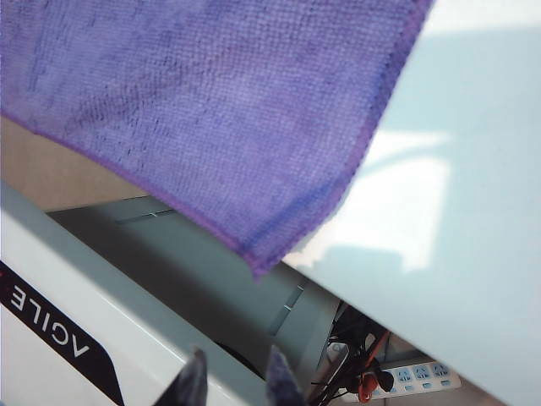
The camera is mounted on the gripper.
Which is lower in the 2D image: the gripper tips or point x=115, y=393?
point x=115, y=393

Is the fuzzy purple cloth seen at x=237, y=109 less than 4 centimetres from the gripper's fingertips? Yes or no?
no

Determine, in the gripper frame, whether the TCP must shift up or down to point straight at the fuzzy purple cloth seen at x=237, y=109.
up

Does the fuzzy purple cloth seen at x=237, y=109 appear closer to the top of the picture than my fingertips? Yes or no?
yes

